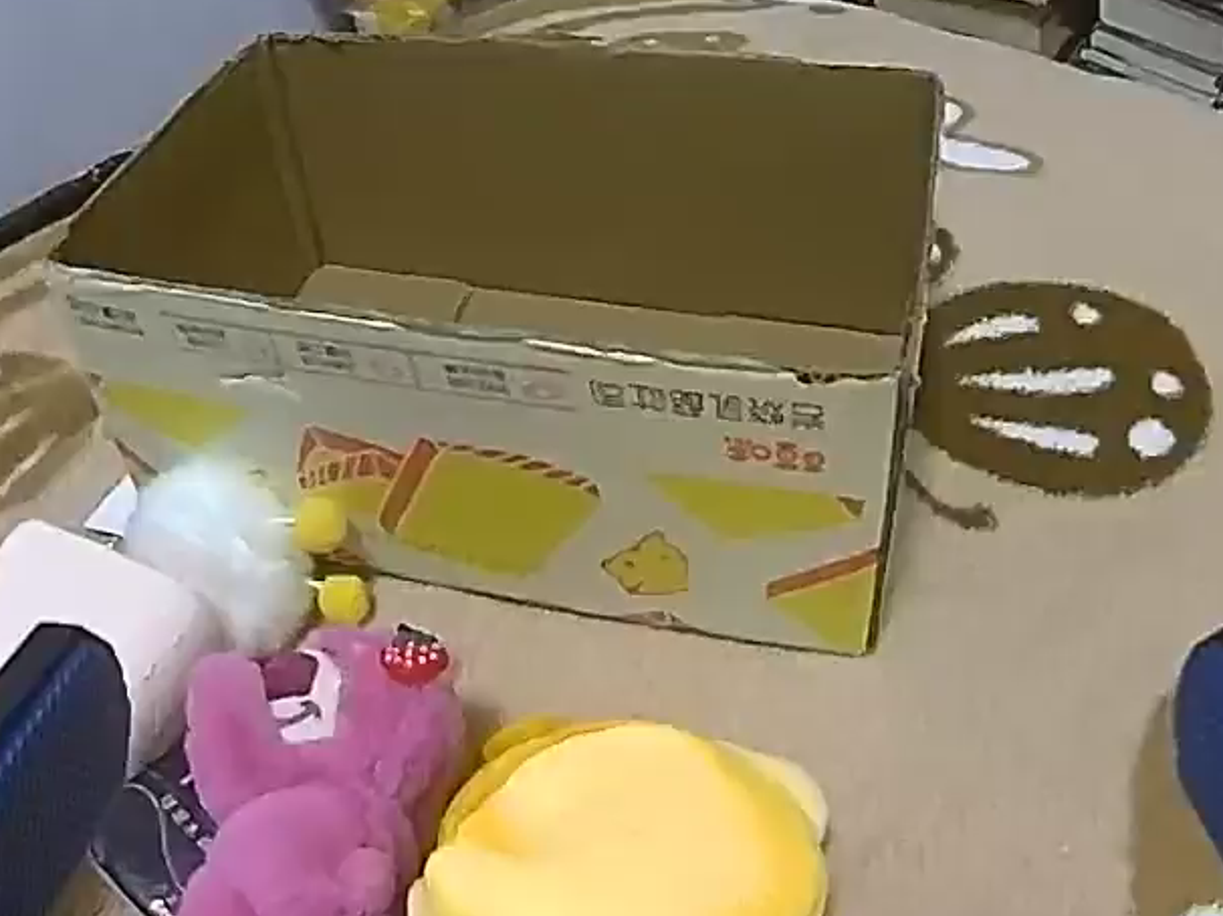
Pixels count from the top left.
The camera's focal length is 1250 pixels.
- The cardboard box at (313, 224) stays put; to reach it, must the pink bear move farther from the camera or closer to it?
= farther
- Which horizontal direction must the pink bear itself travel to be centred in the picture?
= right
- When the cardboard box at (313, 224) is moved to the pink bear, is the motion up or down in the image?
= down
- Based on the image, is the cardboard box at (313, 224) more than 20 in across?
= no
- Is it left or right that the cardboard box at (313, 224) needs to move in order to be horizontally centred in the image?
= right
